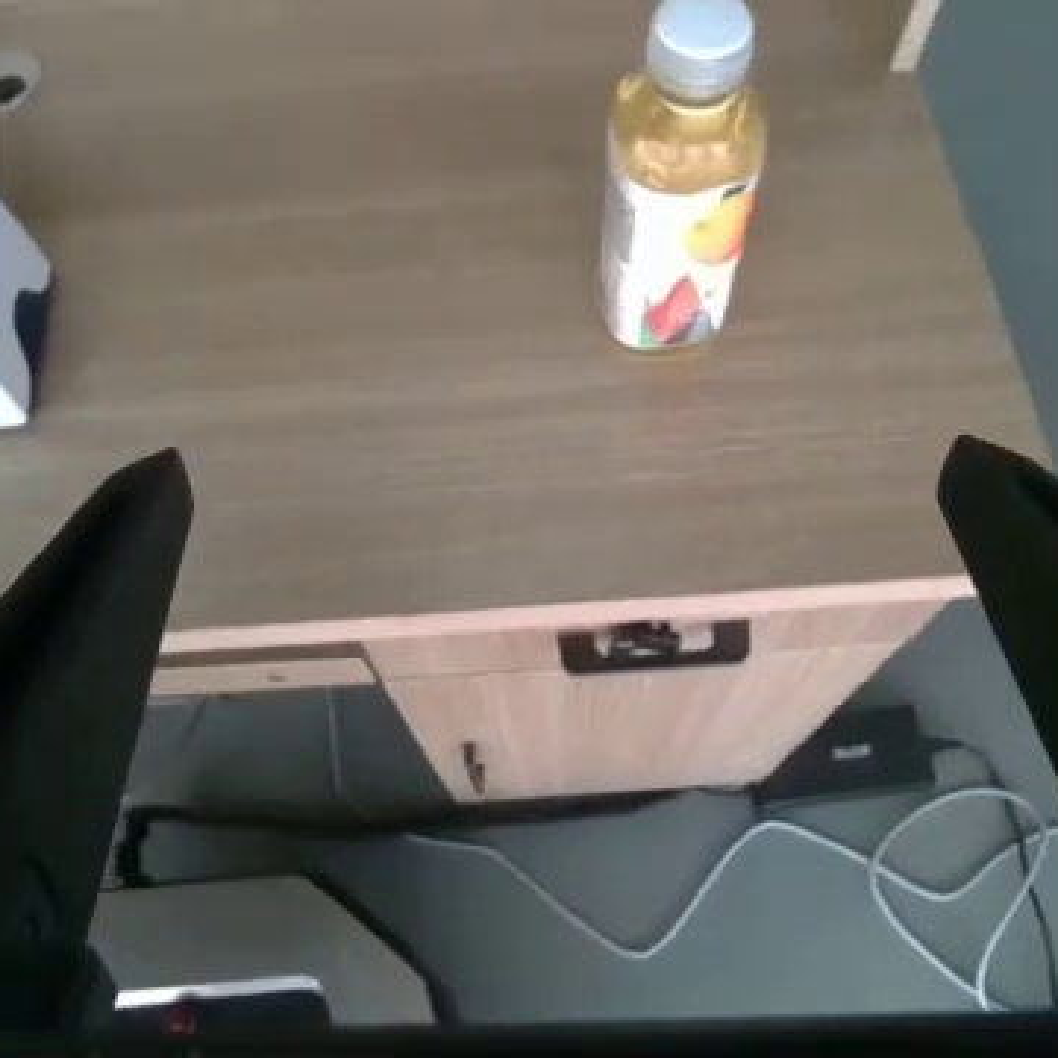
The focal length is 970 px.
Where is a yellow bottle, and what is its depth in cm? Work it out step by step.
Pixel: (680, 180)
Opposite edges: (611, 171), (760, 180)
Apparent size = √((760 − 611)² + (180 − 171)²) = 149 px
Actual size ≈ 6.5 cm
Distance = focal length × actual size ÷ apparent size = 970 × 6.5 ÷ 149 = 42.3 cm
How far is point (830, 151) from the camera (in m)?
0.566
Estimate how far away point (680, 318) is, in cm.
48.8
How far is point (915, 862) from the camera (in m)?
1.097
